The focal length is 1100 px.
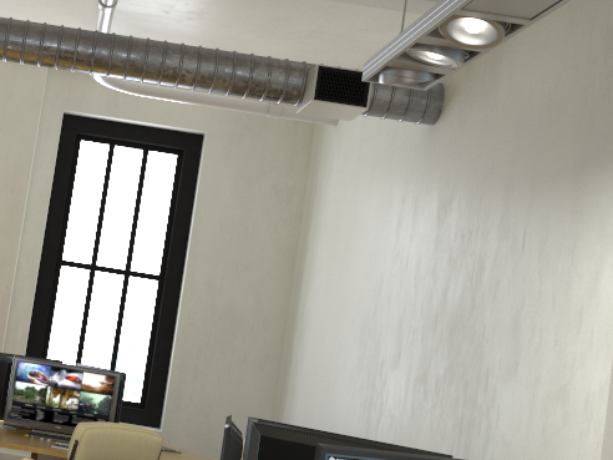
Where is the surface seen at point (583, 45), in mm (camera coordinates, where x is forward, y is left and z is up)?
(6529, -1422, 983)

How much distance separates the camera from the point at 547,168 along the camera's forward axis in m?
6.69

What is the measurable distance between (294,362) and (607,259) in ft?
20.2

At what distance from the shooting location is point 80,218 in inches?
767

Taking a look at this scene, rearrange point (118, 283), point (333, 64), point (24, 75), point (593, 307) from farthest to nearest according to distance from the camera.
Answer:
point (118, 283) > point (24, 75) > point (333, 64) > point (593, 307)

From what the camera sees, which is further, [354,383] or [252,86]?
[354,383]

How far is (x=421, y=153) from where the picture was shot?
349 inches

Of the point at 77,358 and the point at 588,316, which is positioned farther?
the point at 77,358

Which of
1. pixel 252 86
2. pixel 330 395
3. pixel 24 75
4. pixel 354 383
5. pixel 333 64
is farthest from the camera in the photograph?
pixel 24 75

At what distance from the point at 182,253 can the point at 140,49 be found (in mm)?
4556

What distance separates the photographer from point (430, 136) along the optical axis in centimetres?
874

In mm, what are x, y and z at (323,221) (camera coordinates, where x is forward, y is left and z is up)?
(11515, -148, 87)

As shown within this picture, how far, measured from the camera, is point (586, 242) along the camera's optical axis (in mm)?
6103

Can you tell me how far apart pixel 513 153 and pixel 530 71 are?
0.49 m

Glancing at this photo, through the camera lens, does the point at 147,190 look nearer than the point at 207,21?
No

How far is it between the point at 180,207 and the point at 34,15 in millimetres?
3050

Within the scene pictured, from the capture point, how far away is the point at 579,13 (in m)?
6.65

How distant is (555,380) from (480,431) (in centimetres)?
91

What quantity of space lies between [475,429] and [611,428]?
4.79 feet

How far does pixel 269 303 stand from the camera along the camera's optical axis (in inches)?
487

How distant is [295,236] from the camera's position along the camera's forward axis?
492 inches

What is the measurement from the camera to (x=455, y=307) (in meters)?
7.66

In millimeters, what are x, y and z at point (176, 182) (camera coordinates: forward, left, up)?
(12554, 1439, 538)
